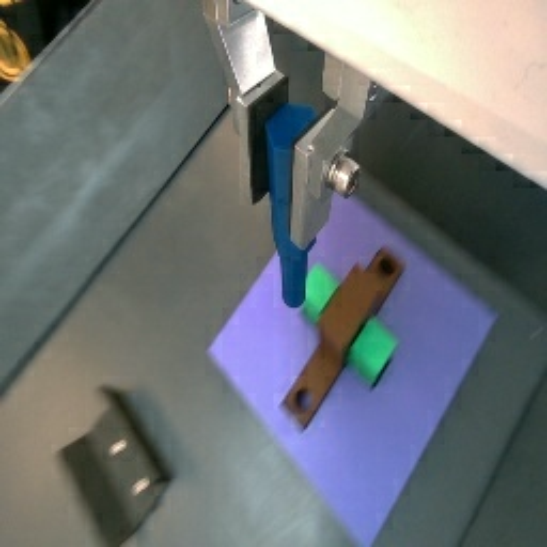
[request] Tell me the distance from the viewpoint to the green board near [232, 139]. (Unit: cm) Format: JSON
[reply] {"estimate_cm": null}
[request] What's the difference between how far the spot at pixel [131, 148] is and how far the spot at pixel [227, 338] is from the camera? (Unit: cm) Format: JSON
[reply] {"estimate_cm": 12.2}
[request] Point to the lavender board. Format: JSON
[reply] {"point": [407, 439]}
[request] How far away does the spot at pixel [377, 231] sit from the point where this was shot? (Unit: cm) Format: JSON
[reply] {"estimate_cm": 40.9}
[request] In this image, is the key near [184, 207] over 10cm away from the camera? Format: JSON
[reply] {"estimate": null}
